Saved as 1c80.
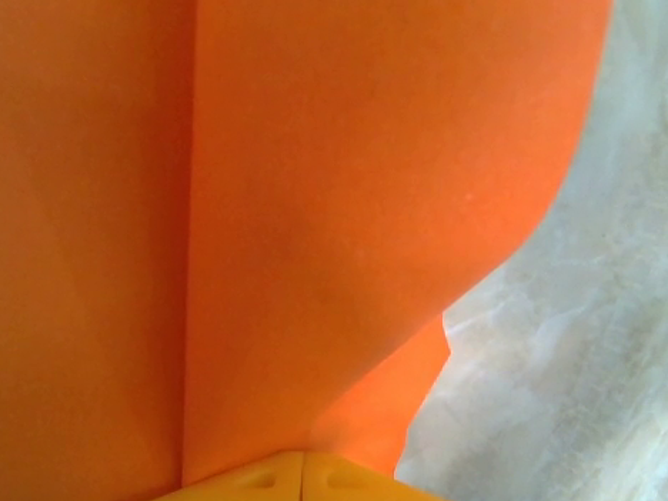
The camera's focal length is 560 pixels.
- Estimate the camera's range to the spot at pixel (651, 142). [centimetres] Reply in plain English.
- Looks like 13.8 centimeters.
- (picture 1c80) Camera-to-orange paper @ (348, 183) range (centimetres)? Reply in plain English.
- That's 8.2 centimeters.
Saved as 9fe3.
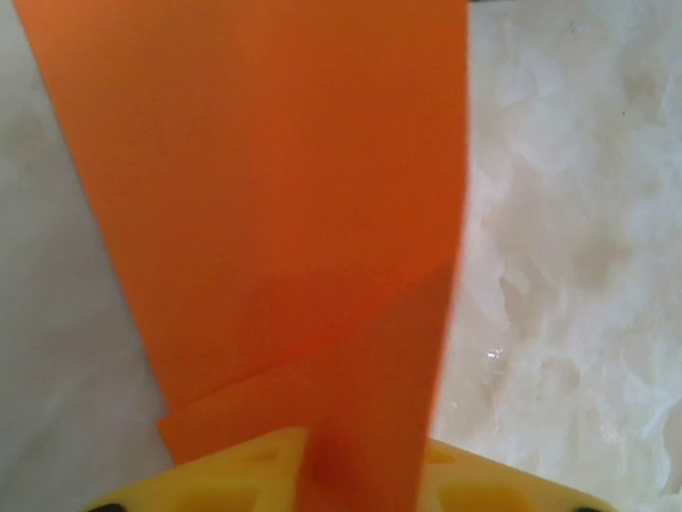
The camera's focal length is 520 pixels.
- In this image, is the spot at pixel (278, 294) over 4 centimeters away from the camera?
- Yes
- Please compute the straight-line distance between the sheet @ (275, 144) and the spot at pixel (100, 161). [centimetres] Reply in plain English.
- Roughly 3.3 centimeters.
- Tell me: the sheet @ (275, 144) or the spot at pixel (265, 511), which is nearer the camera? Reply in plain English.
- The spot at pixel (265, 511).
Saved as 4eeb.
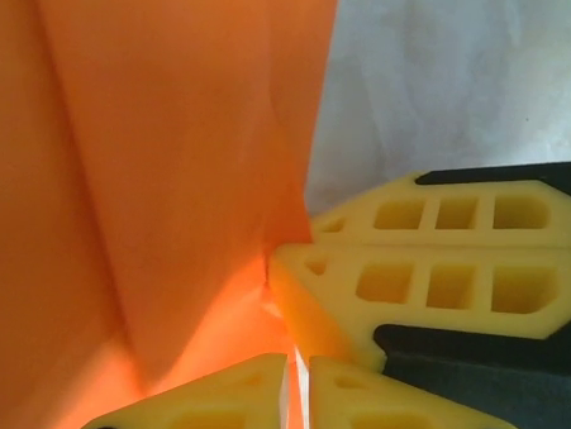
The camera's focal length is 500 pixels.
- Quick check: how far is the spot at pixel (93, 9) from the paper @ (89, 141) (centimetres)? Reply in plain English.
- It's about 2.0 centimeters.
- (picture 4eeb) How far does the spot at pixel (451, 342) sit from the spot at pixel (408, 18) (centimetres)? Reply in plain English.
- About 7.9 centimeters.
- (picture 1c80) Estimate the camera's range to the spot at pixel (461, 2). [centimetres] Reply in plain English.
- About 8.4 centimeters from the camera.
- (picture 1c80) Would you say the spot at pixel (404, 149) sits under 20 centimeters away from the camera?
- Yes
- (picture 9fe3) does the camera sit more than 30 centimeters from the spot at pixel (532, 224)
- No
